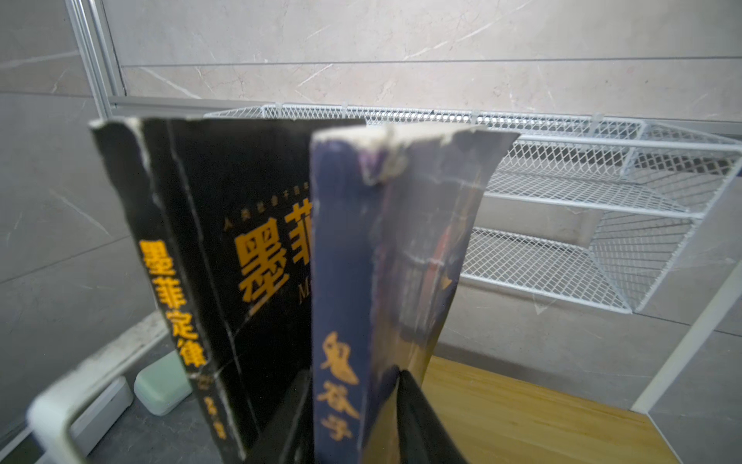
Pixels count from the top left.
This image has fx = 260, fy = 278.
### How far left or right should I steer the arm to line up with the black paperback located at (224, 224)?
Left by 38 mm

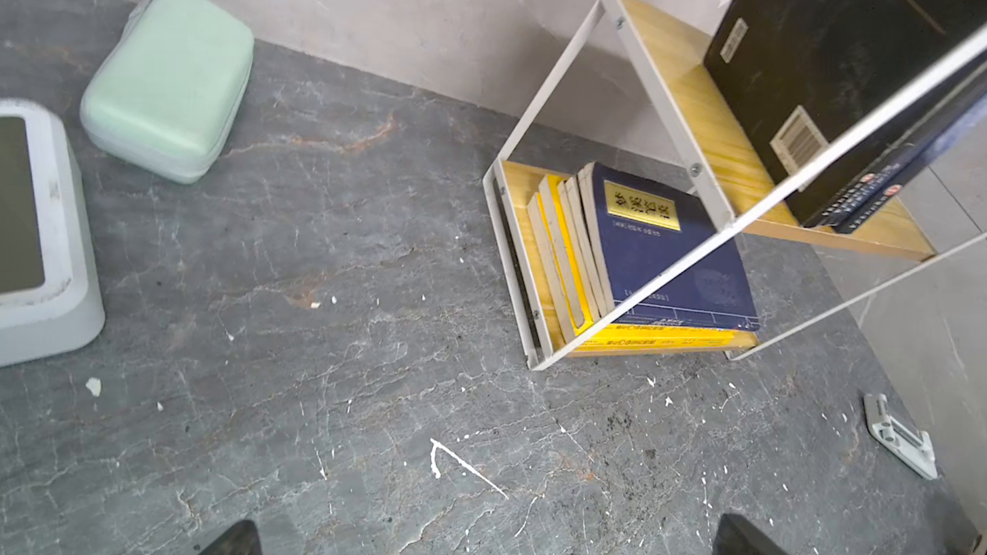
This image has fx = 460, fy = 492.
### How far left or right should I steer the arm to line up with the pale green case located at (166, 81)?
Left by 222 mm

